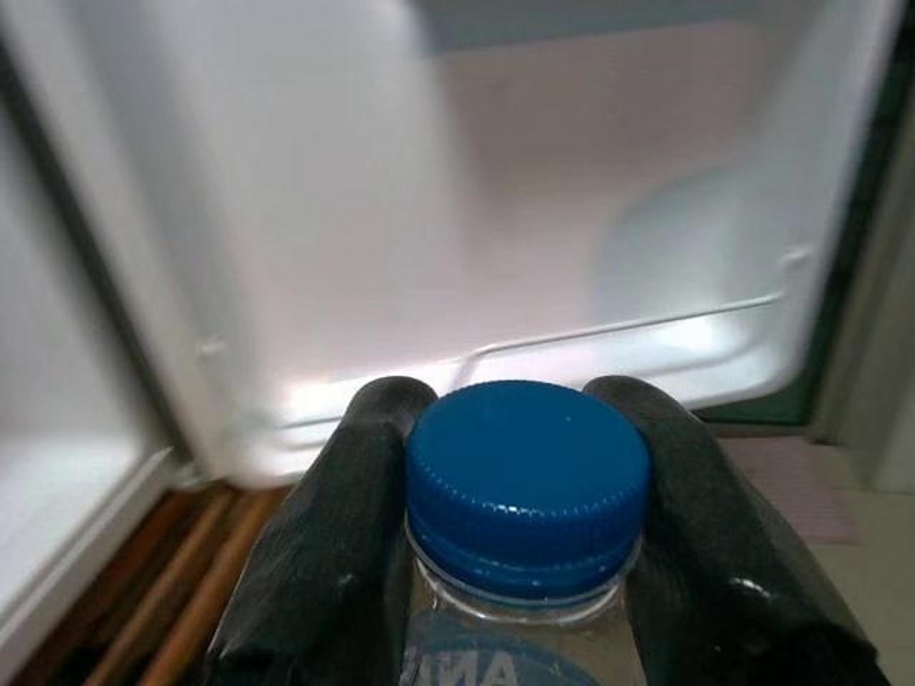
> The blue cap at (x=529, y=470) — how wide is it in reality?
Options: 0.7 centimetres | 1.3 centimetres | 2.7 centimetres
2.7 centimetres
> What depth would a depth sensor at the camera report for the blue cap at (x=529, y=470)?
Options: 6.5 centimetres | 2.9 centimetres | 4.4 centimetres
6.5 centimetres
